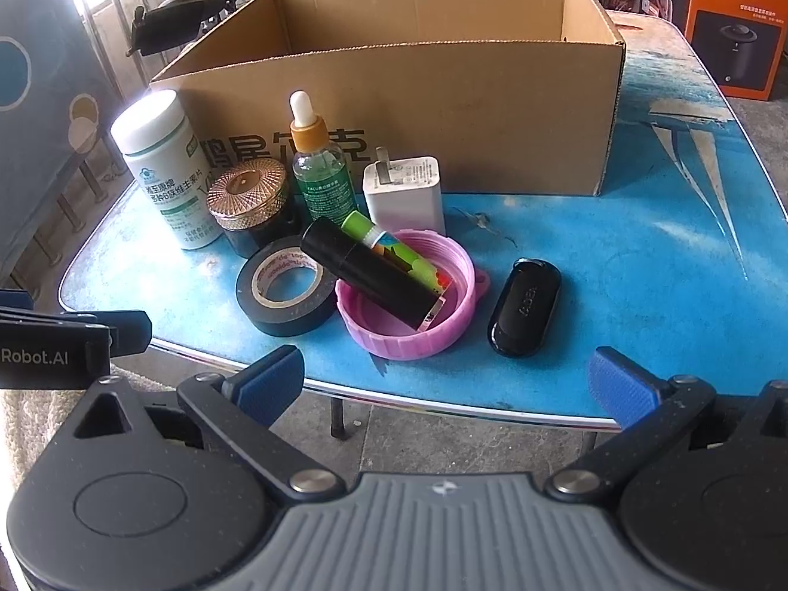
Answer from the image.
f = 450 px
Question: If this image were displayed normally, would the black key fob show up on the left or right half?
Answer: right

Question: If this camera image were flipped horizontally once, which side of the black tube at 373,272 would the black key fob be on: right or left?
Answer: left

